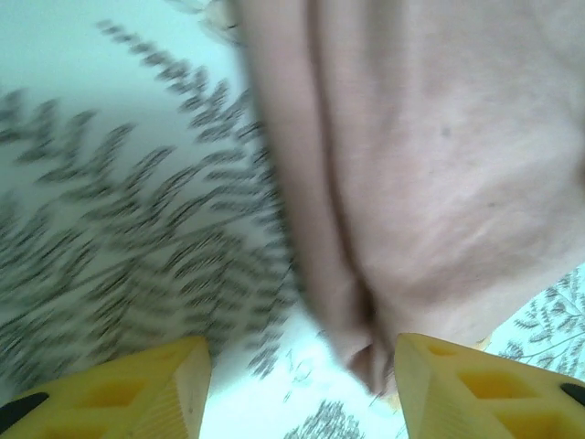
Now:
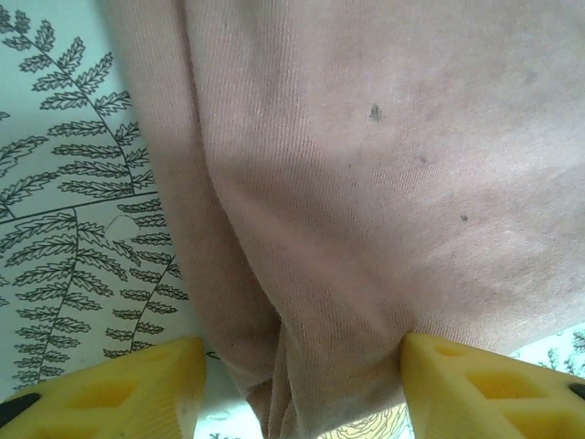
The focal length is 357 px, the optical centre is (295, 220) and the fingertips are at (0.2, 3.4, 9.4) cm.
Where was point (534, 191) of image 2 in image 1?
[531, 180]
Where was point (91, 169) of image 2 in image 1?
[232, 190]
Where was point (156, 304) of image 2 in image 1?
[282, 297]
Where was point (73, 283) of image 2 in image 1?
[222, 288]
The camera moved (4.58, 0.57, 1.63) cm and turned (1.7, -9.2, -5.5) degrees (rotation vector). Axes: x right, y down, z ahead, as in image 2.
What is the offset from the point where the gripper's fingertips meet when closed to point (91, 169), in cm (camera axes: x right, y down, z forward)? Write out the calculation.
Match in image 1: (232, 190)
Lens distortion: small
With the camera's turn undone = (232, 190) rotated by (-1.7, 9.2, 5.5) degrees = (293, 198)
Disparity in x = 293 - 91 = 202 px
Pixels from centre = 293 - 295 = -2 px
Depth = (focal length * move right - pixels from centre * move ahead) / disparity = (357 * 4.58 - (-2) * 1.63) / 202 = (1635.06 - (-3.26)) / 202 = 1638.32 / 202 = 8.1 cm
Right of the camera = (x - centre x) * depth / focal length = (91 - 295) * 8.1 / 357 = -4.6 cm
Down from the camera = (y - centre y) * depth / focal length = (169 - 220) * 8.1 / 357 = -1.2 cm
From the fingertips = (right, down, depth) - fingertips = (-4.6, -1.2, 8.1) - (0.2, 3.4, 9.4) = (-4.8, -4.6, -1.3) cm
If I closed now, would that point be between the fingertips? no
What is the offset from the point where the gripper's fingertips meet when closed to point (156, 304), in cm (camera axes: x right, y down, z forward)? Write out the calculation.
Match in image 1: (282, 297)
Lens distortion: small
With the camera's turn undone = (282, 297) rotated by (-1.7, 9.2, 5.5) degrees = (332, 310)
Disparity in x = 332 - 156 = 176 px
Pixels from centre = 332 - 295 = 37 px
Depth = (focal length * move right - pixels from centre * move ahead) / disparity = (357 * 4.58 - 37 * 1.63) / 176 = (1635.06 - 60.31) / 176 = 1574.75 / 176 = 8.9 cm
Right of the camera = (x - centre x) * depth / focal length = (156 - 295) * 8.9 / 357 = -3.5 cm
Down from the camera = (y - centre y) * depth / focal length = (304 - 220) * 8.9 / 357 = 2.1 cm
From the fingertips = (right, down, depth) - fingertips = (-3.5, 2.1, 8.9) - (0.2, 3.4, 9.4) = (-3.7, -1.3, -0.5) cm
If I closed now, would that point be between the fingertips? maybe
